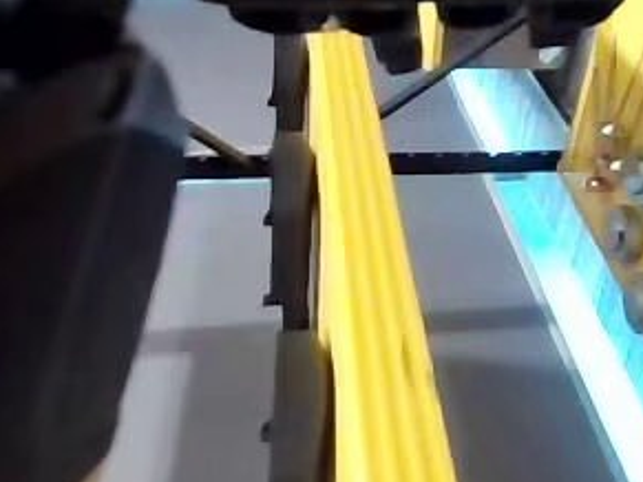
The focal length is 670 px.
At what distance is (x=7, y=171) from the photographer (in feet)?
0.16

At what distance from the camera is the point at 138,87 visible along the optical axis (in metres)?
0.06

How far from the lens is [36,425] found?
0.06 metres

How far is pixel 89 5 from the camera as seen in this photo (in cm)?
5.4

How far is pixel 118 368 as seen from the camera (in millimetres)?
71

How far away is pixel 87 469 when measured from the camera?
74mm

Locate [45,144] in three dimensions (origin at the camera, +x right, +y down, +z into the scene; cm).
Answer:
(-2.1, -0.7, 5.1)

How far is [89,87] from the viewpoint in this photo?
2.09 inches

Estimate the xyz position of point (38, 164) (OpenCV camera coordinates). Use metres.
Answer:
(-0.021, -0.006, 0.052)

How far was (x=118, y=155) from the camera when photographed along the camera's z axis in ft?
0.19

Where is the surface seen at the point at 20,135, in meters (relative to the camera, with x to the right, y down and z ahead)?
(-0.022, -0.008, 0.049)

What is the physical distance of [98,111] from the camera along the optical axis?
55 millimetres
